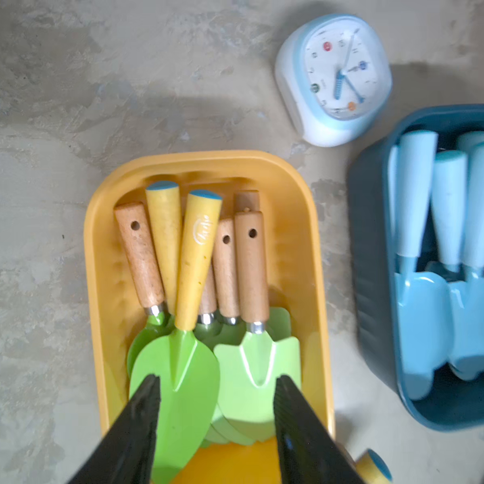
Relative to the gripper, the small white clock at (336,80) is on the right.
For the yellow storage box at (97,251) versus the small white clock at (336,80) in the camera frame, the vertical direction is down.
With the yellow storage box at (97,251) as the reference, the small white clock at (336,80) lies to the right in the picture.
